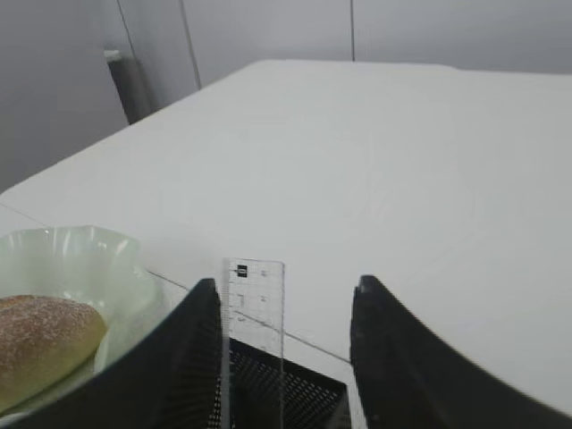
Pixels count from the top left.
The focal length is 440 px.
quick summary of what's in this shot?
Two dark gripper fingers are open around a clear, ruler-like strip by a black mesh holder on a white table, with a bread roll in a pale green bowl at the left.
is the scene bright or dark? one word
Bright
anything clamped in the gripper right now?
No, the fingers look open
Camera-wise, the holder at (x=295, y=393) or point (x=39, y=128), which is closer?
holder at (x=295, y=393)
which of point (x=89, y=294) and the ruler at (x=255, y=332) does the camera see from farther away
point (x=89, y=294)
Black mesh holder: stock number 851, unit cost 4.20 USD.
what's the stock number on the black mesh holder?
The black mesh holder's stock number is 851.
